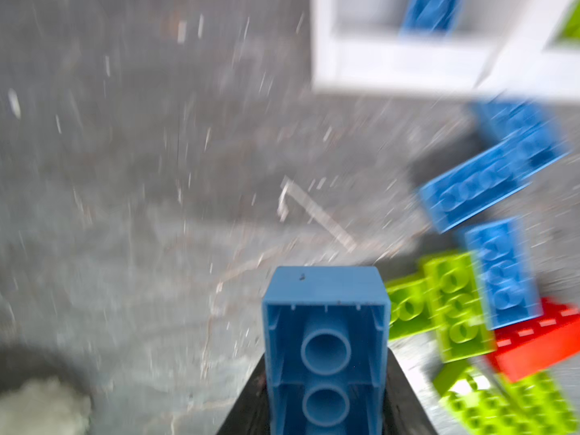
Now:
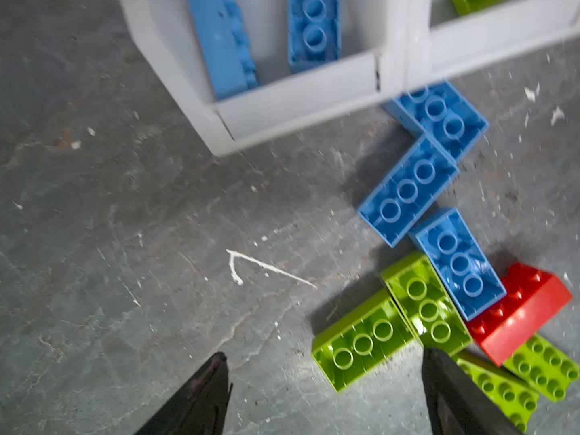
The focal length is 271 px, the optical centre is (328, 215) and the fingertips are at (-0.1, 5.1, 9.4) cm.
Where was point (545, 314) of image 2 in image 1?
[564, 353]
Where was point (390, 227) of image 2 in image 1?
[443, 216]
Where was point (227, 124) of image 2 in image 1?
[340, 61]
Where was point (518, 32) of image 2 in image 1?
out of view
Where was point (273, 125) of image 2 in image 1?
[375, 80]
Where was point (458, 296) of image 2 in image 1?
[487, 303]
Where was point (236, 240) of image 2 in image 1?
[294, 177]
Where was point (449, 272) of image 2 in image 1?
[485, 278]
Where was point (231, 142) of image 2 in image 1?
[334, 80]
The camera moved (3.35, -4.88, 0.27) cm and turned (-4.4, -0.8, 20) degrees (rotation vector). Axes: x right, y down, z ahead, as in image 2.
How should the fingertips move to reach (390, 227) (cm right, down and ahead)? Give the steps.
Match in image 1: (443, 216)
Lens distortion: small
With the camera's turn undone = (443, 216) rotated by (4.4, 0.8, -20) degrees = (438, 155)
Shift in y = 155 - 227 = -72 px
Pixels from centre = 155 - 215 = -60 px
Depth = (focal length * move down - pixels from centre * move ahead) / shift = (271 * (-4.88) - (-60) * 0.27) / (-72) = (-1322.48 - (-16.2)) / (-72) = -1306.28 / (-72) = 18.1 cm
Right of the camera = (x - centre x) * depth / focal length = (390 - 328) * 18.1 / 271 = 4.1 cm
Down from the camera = (y - centre y) * depth / focal length = (227 - 215) * 18.1 / 271 = 0.8 cm
From the fingertips = (right, down, depth) - fingertips = (4.1, 0.8, 18.1) - (-0.1, 5.1, 9.4) = (4.2, -4.3, 8.7) cm
Is that point where the fingertips would close? no
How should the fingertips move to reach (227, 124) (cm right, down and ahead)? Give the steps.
Match in image 1: (340, 61)
Lens distortion: small
With the camera's turn undone = (340, 61) rotated by (4.4, 0.8, -20) degrees = (285, 38)
Shift in y = 38 - 124 = -86 px
Pixels from centre = 38 - 215 = -177 px
Depth = (focal length * move down - pixels from centre * move ahead) / shift = (271 * (-4.88) - (-177) * 0.27) / (-86) = (-1322.48 - (-47.79)) / (-86) = -1274.69 / (-86) = 14.8 cm
Right of the camera ~ -5.5 cm
Down from the camera ~ -4.6 cm
From the fingertips = (right, down, depth) - fingertips = (-5.5, -4.6, 14.8) - (-0.1, 5.1, 9.4) = (-5.4, -9.7, 5.4) cm
Is that point where the fingertips would close? no
